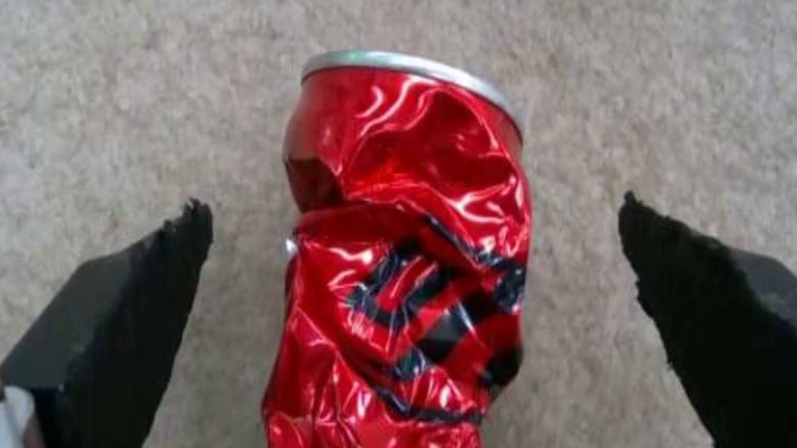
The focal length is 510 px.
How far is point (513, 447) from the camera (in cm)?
12.3
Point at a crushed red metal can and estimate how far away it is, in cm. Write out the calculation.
Location: (397, 308)
Endpoints: (287, 300), (521, 309)
Apparent span = √((521 - 287)² + (309 - 300)²) = 234 px
Physical span ≈ 4.6 cm
Distance from the camera = focal length · physical span / apparent span = 510 · 4.6 / 234 = 10.0 cm
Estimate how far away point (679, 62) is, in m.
0.18
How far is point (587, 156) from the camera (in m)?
0.16
